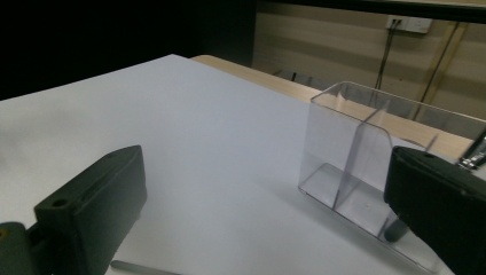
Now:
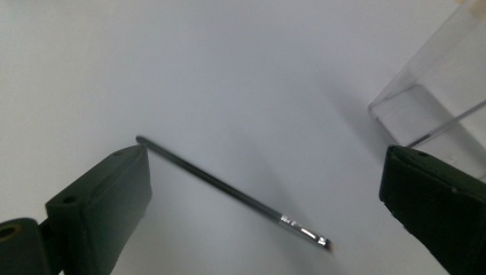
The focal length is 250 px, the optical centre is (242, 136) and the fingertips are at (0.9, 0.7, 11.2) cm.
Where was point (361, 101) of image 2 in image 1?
[290, 184]
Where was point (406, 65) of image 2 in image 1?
[304, 150]
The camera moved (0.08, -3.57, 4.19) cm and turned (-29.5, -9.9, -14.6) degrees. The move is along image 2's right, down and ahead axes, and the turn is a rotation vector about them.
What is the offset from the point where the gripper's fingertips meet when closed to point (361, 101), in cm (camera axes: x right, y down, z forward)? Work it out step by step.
Match in image 1: (290, 184)
Lens distortion: small
With the camera's turn undone = (290, 184) rotated by (29.5, 9.9, 14.6) degrees = (341, 70)
Parallax in y = 70 - 101 = -31 px
Pixels from centre = 70 - 136 = -66 px
Depth = (focal length * move down - pixels from centre * move ahead) / parallax = (250 * (-3.57) - (-66) * 4.19) / (-31) = (-892.5 - (-276.54)) / (-31) = -615.96 / (-31) = 19.9 cm
Right of the camera = (x - centre x) * depth / focal length = (361 - 242) * 19.9 / 250 = 9.5 cm
Down from the camera = (y - centre y) * depth / focal length = (101 - 136) * 19.9 / 250 = -2.8 cm
From the fingertips = (right, down, depth) - fingertips = (9.5, -2.8, 19.9) - (0.9, 0.7, 11.2) = (8.6, -3.5, 8.7) cm
If I closed now, would that point be between the fingertips? no
